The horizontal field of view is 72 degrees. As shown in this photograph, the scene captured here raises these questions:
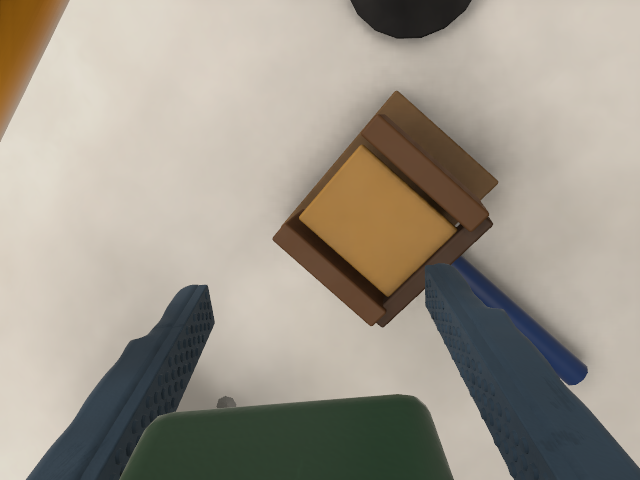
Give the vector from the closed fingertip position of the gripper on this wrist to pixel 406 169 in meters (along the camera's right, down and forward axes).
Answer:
(0.052, -0.063, 0.095)

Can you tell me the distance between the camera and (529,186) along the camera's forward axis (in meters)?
0.33

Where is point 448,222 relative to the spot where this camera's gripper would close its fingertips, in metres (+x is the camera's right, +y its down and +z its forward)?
(0.081, -0.032, 0.108)

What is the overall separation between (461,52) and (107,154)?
31.4cm

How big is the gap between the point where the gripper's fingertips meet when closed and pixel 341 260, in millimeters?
138

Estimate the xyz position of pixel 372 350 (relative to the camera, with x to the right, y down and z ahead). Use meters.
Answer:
(0.048, 0.100, 0.400)

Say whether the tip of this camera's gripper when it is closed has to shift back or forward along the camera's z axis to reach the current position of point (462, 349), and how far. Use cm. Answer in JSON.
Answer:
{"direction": "back", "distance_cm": 4.7}

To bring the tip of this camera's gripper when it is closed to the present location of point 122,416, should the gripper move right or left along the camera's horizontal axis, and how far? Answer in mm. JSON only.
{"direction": "left", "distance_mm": 43}

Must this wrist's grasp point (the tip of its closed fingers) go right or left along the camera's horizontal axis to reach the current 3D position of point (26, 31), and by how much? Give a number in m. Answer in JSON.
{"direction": "left", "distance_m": 0.046}

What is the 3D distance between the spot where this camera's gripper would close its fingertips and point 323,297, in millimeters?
230

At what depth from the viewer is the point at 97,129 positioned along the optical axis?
397 millimetres

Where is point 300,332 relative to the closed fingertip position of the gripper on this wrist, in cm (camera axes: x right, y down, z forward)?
(-1.7, 6.6, 24.3)

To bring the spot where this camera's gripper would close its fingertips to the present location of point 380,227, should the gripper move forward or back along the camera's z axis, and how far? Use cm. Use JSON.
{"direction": "forward", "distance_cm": 11.7}

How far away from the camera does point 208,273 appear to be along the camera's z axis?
41.4 cm

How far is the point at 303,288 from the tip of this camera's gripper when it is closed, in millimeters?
232

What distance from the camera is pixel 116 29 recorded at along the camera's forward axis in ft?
1.21

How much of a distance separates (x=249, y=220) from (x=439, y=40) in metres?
0.21

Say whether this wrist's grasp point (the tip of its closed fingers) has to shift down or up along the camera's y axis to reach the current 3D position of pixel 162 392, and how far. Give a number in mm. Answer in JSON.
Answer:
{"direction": "down", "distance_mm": 19}

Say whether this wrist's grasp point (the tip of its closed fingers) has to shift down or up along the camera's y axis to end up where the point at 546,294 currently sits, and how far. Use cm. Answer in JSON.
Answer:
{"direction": "down", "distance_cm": 2.3}

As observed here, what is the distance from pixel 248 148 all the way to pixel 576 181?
0.26 meters
